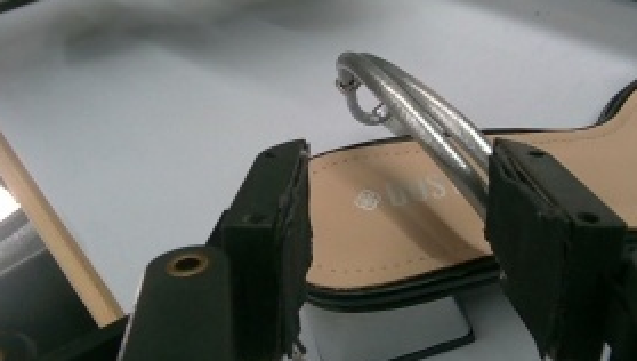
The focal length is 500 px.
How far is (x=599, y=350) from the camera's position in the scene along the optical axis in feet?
0.247

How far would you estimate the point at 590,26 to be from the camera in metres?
0.241

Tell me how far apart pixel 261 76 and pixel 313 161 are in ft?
0.444

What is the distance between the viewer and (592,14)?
246 millimetres

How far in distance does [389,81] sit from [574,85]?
156mm

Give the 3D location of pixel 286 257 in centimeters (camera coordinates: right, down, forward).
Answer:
(-0.5, 1.2, 8.0)

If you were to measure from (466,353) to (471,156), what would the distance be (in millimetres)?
93

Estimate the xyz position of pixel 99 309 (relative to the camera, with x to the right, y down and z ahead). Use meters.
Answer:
(-0.087, 0.051, 0.208)

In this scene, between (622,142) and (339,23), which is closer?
(622,142)

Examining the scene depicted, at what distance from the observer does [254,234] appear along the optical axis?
0.076 meters

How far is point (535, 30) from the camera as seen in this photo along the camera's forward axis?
0.248 m

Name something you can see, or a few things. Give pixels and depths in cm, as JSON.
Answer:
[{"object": "silver ankle strap", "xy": [412, 110], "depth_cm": 9.6}]

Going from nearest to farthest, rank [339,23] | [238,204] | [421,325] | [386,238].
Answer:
[238,204]
[386,238]
[421,325]
[339,23]

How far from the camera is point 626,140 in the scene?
168 mm

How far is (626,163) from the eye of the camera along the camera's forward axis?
161mm

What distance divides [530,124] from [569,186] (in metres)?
0.144

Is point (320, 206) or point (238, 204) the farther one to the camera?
point (320, 206)

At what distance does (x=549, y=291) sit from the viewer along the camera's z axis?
7.6 centimetres
